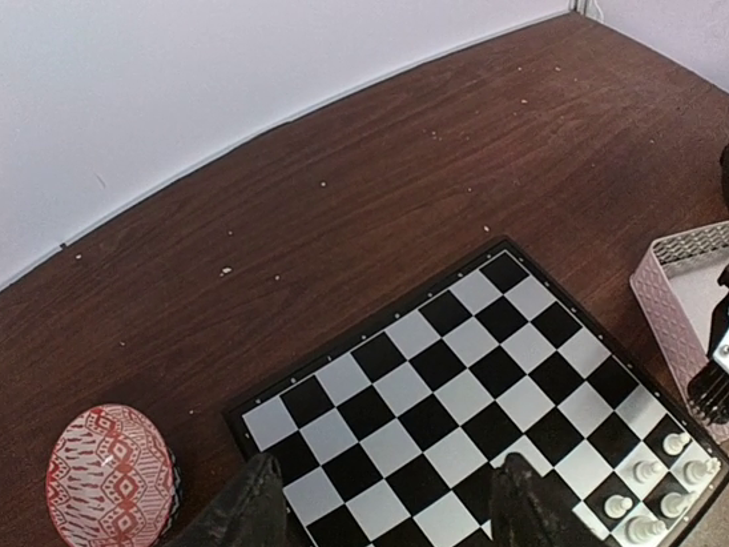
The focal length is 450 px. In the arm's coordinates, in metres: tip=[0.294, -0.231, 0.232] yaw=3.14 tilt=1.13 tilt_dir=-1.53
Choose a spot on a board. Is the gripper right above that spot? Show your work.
Board: pixel (487, 365)
Spot straight below the gripper: (415, 533)
Offset right in the picture ≈ 0.055 m
Offset up in the picture ≈ 0.118 m
Picture right, in the arm's axes = (cos(yaw), sin(yaw)) = (cos(3.14), sin(3.14)) = (-1.000, 0.002)
Picture up, in the arm's axes = (-sin(yaw), cos(yaw)) = (-0.002, -1.000)
Move = offset right × picture right + offset up × picture up = 0.055 × (-1.000, 0.002) + 0.118 × (-0.002, -1.000) = (-0.055, -0.118) m
Target = tip + move = (0.294, -0.231) + (-0.055, -0.118) = (0.239, -0.349) m
Distance to move = √((-0.055)² + (-0.118)²) = 0.130 m
Lined up (within 0.02 m)? 0.130 ≥ 0.02, so no
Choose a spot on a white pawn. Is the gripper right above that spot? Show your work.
White pawn: pixel (641, 530)
Spot straight below the gripper: (415, 533)
Offset right in the picture ≈ 0.152 m
Offset up in the picture ≈ -0.019 m
Picture right, in the arm's axes = (cos(yaw), sin(yaw)) = (cos(3.14), sin(3.14)) = (-1.000, 0.002)
Picture up, in the arm's axes = (-sin(yaw), cos(yaw)) = (-0.002, -1.000)
Move = offset right × picture right + offset up × picture up = 0.152 × (-1.000, 0.002) + (-0.019) × (-0.002, -1.000) = (-0.152, 0.019) m
Target = tip + move = (0.294, -0.231) + (-0.152, 0.019) = (0.142, -0.212) m
Distance to move = √((-0.152)² + 0.019²) = 0.153 m
Lined up (within 0.02 m)? 0.153 ≥ 0.02, so no
